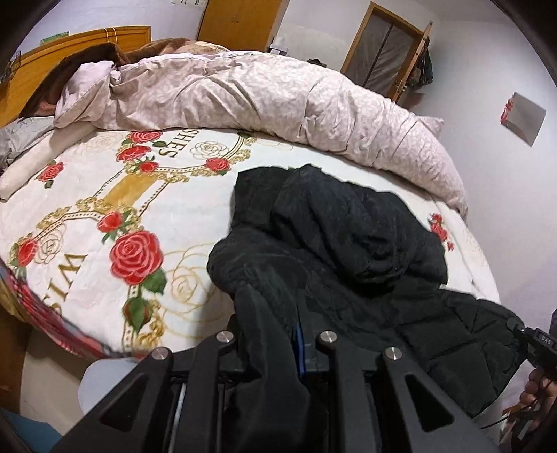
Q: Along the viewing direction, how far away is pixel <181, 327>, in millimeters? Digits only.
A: 243
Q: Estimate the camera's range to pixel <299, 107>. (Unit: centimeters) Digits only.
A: 58.4
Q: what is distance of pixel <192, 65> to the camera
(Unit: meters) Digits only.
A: 0.508
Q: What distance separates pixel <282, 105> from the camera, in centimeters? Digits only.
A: 57.2
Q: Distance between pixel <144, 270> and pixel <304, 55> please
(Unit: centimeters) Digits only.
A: 297.8
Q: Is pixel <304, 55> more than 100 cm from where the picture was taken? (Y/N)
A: Y.
